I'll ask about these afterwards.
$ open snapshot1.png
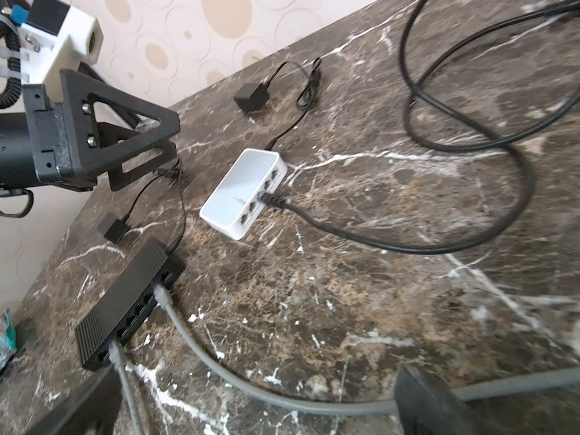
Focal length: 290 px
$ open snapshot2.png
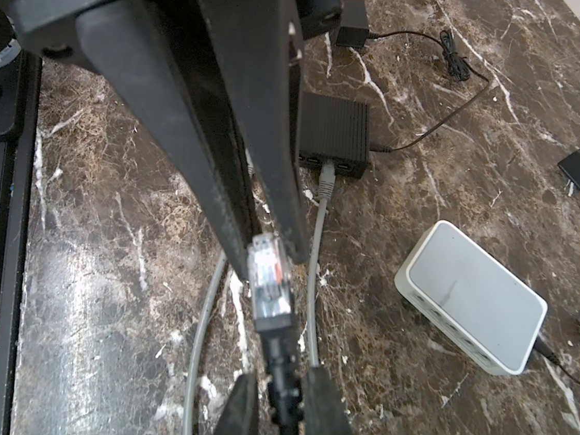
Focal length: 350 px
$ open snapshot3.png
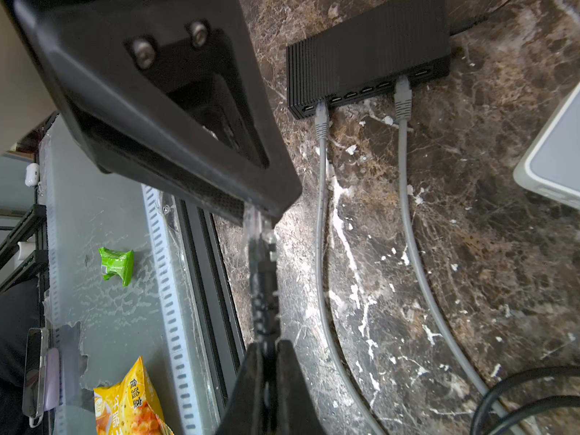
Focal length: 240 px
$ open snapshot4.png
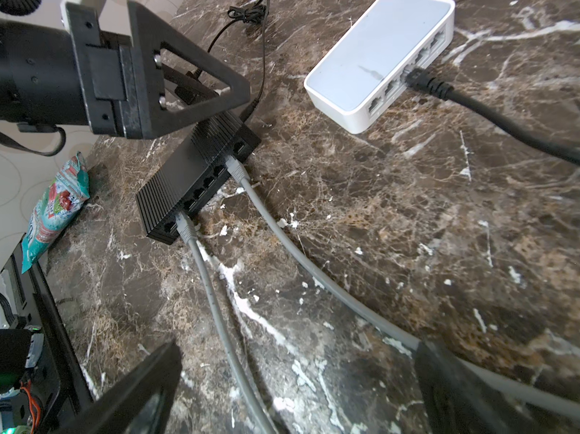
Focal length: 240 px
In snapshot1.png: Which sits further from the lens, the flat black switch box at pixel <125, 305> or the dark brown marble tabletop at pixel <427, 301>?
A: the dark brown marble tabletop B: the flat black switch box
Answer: B
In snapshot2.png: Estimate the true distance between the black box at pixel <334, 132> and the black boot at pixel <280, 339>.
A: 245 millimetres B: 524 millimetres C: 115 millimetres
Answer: A
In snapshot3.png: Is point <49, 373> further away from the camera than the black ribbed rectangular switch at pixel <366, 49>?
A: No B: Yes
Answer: B
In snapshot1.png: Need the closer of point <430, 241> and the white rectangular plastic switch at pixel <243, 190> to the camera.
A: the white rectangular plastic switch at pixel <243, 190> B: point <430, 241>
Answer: B
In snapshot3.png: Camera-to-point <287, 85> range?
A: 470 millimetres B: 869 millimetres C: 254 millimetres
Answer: C
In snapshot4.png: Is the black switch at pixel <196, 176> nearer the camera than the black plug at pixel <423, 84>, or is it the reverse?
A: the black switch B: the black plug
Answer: B
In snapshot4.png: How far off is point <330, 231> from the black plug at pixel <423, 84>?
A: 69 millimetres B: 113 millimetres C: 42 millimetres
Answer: B
